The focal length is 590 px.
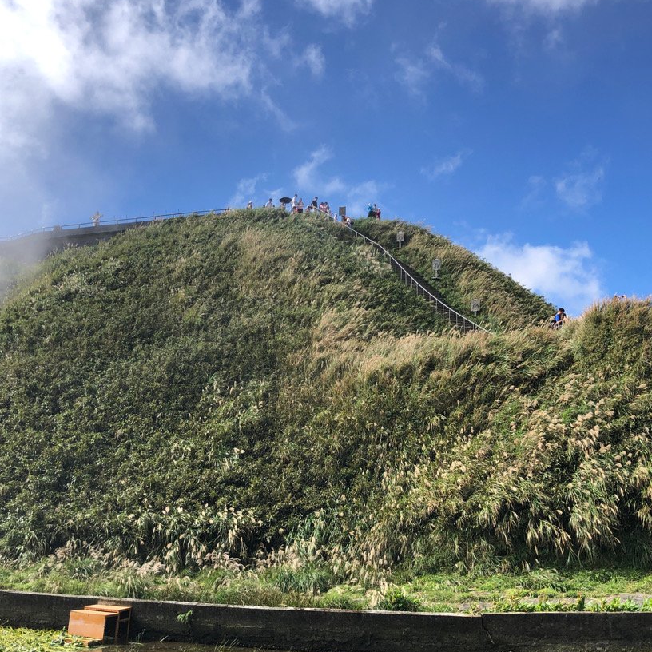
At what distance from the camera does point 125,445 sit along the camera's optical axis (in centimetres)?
1460

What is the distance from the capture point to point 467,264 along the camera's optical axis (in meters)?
29.9

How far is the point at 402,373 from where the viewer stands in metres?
14.3

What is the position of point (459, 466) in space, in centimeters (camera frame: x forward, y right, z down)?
(1095, 252, 264)

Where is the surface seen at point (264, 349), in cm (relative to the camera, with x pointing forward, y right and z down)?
(1761, -183, 71)

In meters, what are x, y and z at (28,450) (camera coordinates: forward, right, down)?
(14.64, -7.42, 3.10)

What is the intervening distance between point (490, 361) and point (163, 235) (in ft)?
66.7

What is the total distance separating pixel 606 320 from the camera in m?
13.1

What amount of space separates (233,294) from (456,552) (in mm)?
14021

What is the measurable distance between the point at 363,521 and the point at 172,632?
4198 millimetres

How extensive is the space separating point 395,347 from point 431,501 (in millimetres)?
6330

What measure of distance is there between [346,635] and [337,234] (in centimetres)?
2433

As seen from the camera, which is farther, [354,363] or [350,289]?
[350,289]

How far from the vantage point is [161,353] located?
18.1m

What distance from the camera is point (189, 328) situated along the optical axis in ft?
64.0

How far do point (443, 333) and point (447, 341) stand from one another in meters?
2.33

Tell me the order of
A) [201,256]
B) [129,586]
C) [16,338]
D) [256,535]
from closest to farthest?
[129,586], [256,535], [16,338], [201,256]

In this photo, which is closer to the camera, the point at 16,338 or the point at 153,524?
the point at 153,524

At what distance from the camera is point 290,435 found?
13.8 m

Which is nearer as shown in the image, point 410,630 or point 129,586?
point 410,630

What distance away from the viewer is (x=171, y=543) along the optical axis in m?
11.4

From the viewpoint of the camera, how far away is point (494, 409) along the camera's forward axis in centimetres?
1243

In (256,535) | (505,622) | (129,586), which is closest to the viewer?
(505,622)
